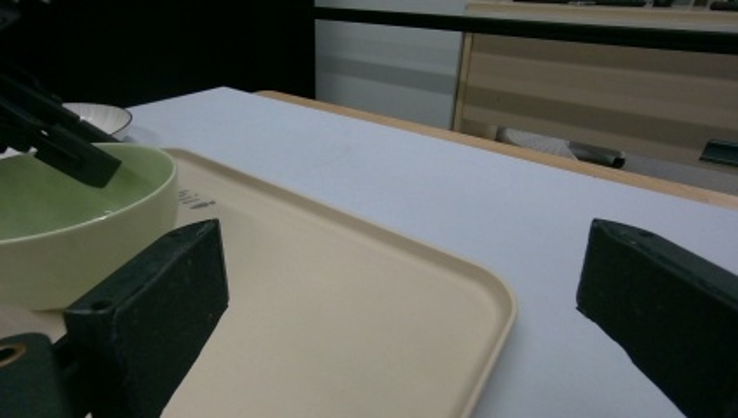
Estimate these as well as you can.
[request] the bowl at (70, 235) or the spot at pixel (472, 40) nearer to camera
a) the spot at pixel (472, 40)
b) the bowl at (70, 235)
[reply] b
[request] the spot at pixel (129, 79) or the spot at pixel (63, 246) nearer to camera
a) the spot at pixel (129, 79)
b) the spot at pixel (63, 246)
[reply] b
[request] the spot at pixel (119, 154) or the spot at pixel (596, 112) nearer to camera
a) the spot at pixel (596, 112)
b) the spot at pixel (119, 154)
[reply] b
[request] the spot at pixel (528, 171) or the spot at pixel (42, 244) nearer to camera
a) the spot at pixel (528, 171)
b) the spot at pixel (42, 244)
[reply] b
